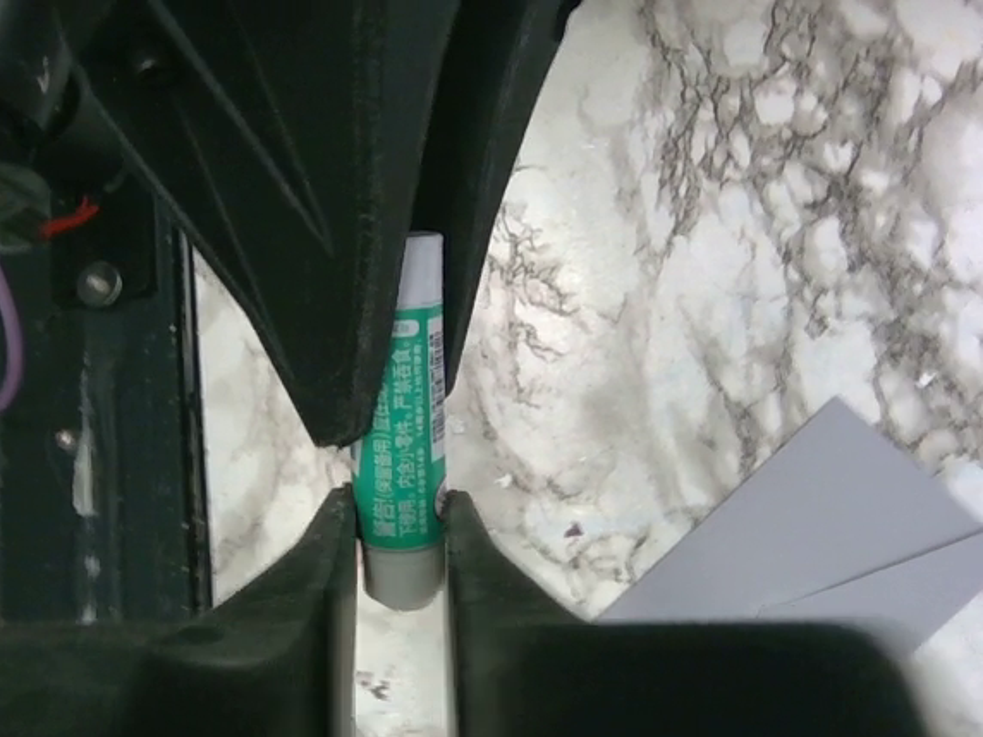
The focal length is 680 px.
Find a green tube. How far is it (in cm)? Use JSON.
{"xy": [401, 454], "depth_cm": 12.8}
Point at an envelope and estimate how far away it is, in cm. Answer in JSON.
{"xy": [839, 533], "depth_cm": 33.9}
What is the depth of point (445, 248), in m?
0.124
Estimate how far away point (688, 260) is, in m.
0.377
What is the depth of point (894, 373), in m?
0.349
